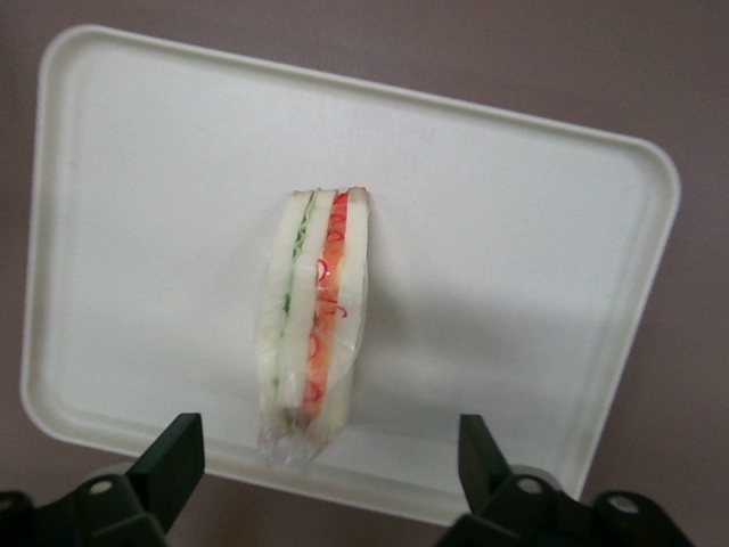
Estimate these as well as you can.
How far is the tray at <514, 228> laterally from where the fingertips are?
a: right by 10 centimetres
b: left by 10 centimetres
a

If the gripper moves 5.8 centimetres in the direction it points, is it still short of the tray at <514, 228>, or not?
a: Yes
b: No
a

Give the vertical distance between the gripper's pointing direction and the tray at <514, 228> in the hand-mounted camera view.
a: down by 6 centimetres
b: up by 6 centimetres
b

